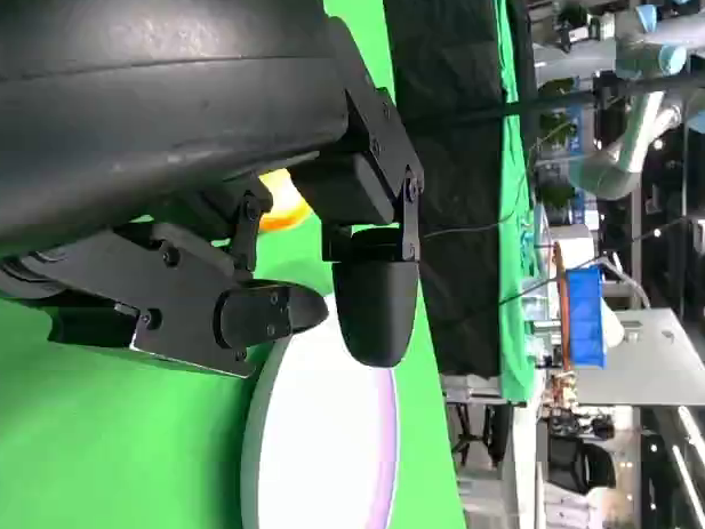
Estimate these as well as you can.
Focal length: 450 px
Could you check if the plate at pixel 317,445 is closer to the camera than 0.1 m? No.
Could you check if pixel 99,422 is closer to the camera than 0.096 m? No.
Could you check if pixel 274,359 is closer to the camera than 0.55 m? Yes.
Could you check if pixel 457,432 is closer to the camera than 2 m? No.
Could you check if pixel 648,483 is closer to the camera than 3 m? No.
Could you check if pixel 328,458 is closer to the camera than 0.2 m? No.
